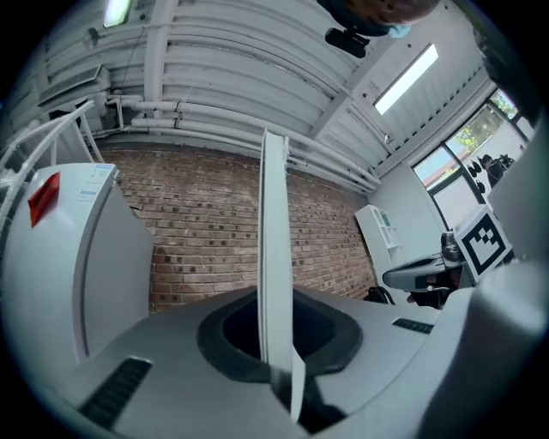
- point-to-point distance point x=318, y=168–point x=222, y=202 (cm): 138.8
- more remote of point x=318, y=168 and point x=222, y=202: point x=318, y=168
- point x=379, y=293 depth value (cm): 95.4
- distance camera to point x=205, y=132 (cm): 100.7
